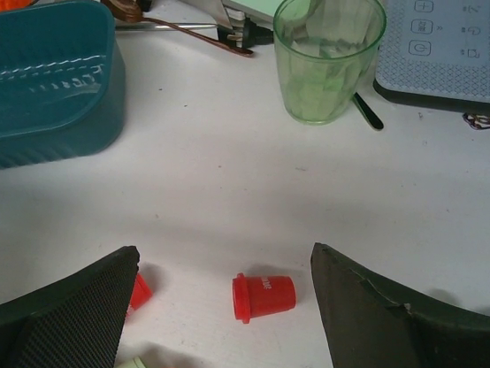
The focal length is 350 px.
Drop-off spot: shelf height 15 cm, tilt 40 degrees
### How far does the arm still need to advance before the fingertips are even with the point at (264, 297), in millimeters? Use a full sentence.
Along the tool axis, the point at (264, 297) sits beyond the tool tip by 29 mm.

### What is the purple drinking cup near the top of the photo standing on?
The cup is green, on a white surface.

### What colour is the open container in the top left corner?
Teal.

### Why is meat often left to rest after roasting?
Resting helps the meat keep its juices when it is cut.

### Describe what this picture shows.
A gripper's two dark fingers reach over a white surface holding a teal container, a clear cup, small red objects and assorted items along the far edge.

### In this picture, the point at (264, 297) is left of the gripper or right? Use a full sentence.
Relative to my fingers, the point at (264, 297) is on my right.

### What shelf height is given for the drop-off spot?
The shelf height given is 15 cm.

